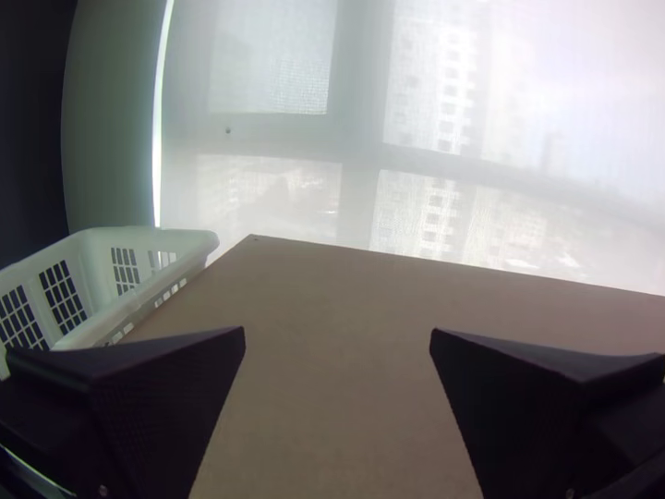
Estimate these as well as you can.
What distance separates point x=166, y=35 from the camera? -> Looks like 613mm.
Quick sanity check: point x=529, y=428 more than 20mm out from the camera? Reply YES or NO. -> YES.
Tell me the distance between the camera and point x=478, y=422. -> Around 71mm.
depth of point x=350, y=63 relative to point x=204, y=394, how much more -> Point x=350, y=63 is farther by 509mm.
How much is the distance from point x=166, y=35 to point x=494, y=408? -> About 945mm, straight-line.
What's the distance to point x=494, y=408 from the camera position? -> It's roughly 65mm from the lens.
Can you tell if point x=249, y=54 is more than 430mm away from the camera? Reply YES or NO. -> YES.
